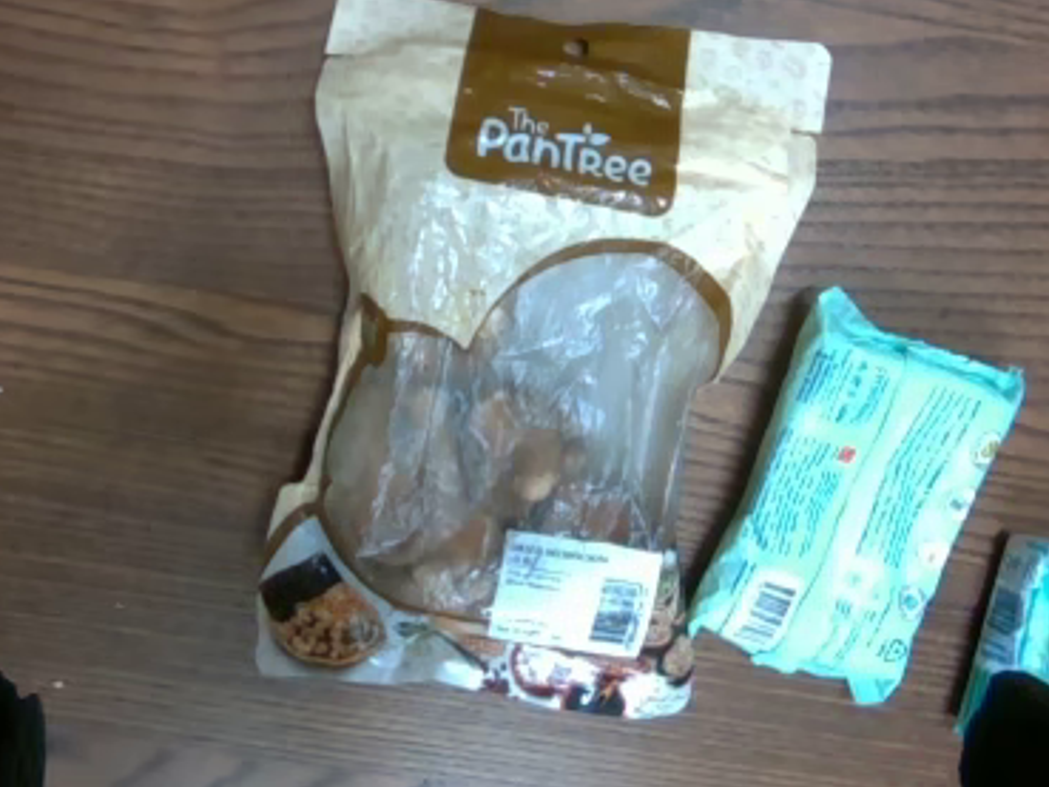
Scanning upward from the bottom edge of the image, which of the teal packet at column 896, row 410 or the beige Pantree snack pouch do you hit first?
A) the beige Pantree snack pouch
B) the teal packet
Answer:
B
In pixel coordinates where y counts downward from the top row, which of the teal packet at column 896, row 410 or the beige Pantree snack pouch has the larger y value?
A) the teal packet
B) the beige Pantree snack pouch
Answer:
A
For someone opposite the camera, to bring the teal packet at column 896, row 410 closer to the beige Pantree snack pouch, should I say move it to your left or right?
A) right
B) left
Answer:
A
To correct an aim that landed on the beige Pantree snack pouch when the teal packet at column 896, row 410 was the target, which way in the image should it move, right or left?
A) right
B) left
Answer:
A
